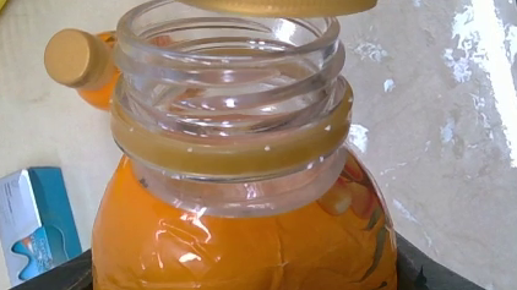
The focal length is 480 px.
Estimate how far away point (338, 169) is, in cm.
8.2
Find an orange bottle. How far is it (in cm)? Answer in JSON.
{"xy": [245, 246], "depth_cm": 7.2}
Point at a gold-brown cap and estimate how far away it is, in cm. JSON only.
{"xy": [79, 63], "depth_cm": 32.3}
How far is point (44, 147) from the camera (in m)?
0.47
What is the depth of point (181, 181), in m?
0.07
